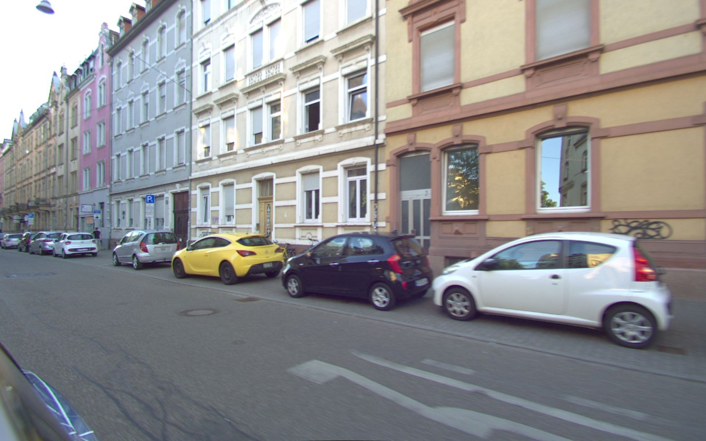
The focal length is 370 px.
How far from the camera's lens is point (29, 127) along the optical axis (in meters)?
57.7

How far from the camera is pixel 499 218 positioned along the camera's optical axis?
9874 millimetres

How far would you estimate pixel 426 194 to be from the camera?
11543 mm

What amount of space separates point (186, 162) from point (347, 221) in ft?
41.8

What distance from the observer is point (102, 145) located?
103 ft

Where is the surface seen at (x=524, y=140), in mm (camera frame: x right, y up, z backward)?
(4556, 1967, -9440)

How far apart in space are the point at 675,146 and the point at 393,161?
693cm

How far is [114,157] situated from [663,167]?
33.8 m

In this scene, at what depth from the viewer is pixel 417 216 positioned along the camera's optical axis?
11.8m

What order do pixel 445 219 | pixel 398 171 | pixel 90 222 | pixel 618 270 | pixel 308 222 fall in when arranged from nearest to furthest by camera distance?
1. pixel 618 270
2. pixel 445 219
3. pixel 398 171
4. pixel 308 222
5. pixel 90 222

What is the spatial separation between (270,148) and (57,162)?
38.5 metres

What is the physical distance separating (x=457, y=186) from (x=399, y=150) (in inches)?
89.6

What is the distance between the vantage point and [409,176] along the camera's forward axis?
40.1 ft

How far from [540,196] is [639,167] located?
2.10 m

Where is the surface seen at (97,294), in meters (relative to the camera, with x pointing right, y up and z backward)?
(-6.04, -1.76, -8.85)

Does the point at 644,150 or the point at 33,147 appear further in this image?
the point at 33,147

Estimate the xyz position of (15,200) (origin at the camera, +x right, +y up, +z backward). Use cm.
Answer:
(-5348, 295, -5906)

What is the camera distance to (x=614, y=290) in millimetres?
4808

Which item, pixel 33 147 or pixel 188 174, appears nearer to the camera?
pixel 188 174

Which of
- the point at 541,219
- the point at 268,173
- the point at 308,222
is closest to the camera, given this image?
the point at 541,219

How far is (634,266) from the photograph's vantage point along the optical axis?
4.74 m

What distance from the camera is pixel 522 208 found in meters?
9.51

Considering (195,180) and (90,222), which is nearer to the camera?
(195,180)
